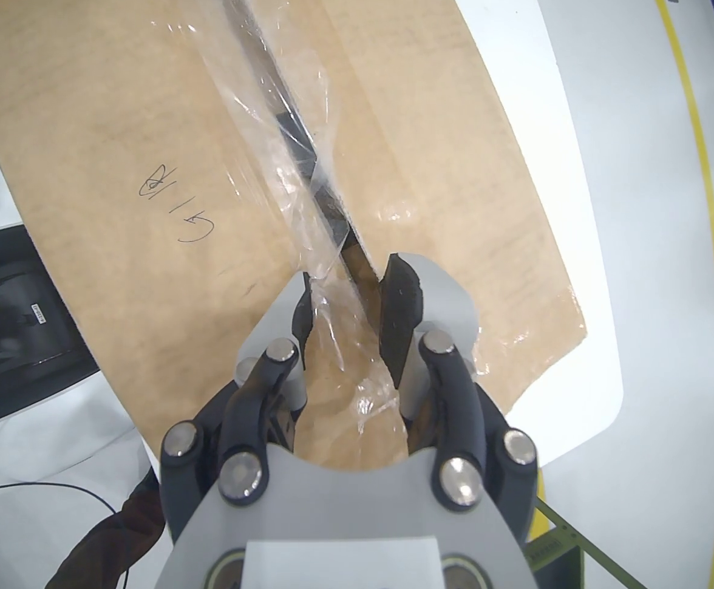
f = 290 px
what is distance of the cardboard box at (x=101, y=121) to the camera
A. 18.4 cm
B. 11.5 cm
B
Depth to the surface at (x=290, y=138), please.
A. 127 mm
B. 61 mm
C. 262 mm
A
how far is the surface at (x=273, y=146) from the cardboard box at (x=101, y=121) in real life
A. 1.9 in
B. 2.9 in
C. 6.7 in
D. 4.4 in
B
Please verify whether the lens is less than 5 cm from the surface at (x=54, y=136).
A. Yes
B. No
B
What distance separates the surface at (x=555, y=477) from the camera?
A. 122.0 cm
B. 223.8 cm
A
